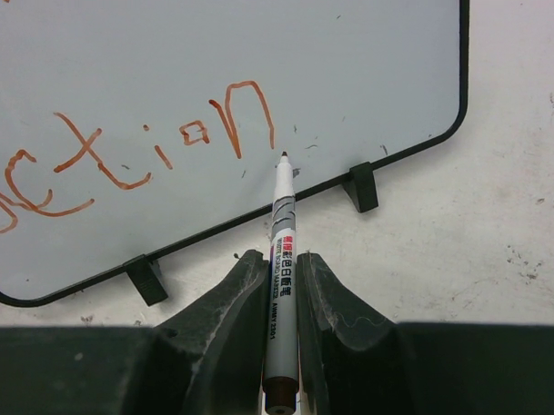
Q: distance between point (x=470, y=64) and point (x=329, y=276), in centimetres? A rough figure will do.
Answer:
Roughly 27 cm in a straight line.
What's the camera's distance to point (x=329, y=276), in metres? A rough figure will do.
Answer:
Maybe 0.11 m.
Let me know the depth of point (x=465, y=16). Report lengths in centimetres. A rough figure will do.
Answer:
The depth is 21 cm.
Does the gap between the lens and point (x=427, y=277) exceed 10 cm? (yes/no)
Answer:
Yes.
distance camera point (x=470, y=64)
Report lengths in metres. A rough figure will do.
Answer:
0.31 m from the camera.
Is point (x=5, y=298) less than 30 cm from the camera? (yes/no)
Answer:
Yes.
